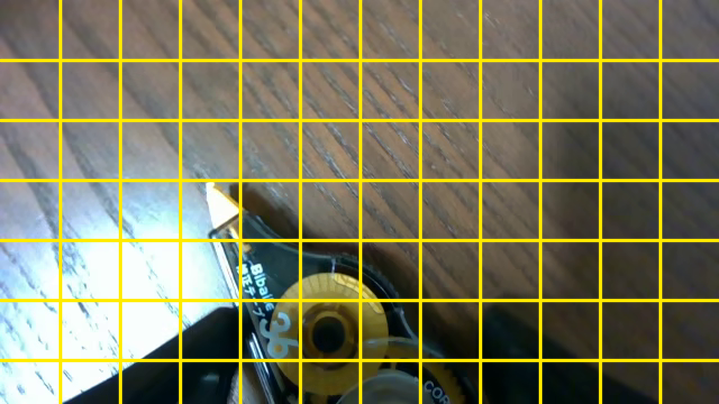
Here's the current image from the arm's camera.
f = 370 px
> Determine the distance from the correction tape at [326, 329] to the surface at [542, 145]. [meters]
0.078 meters
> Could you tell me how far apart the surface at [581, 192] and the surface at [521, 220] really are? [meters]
0.019 meters
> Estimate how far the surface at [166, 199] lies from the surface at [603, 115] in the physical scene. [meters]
0.127 meters
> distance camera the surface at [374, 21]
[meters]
0.106 meters
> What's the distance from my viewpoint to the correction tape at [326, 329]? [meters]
0.086 meters
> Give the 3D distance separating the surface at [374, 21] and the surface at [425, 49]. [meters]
0.017 meters
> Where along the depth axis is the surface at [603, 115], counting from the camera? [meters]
0.104 meters
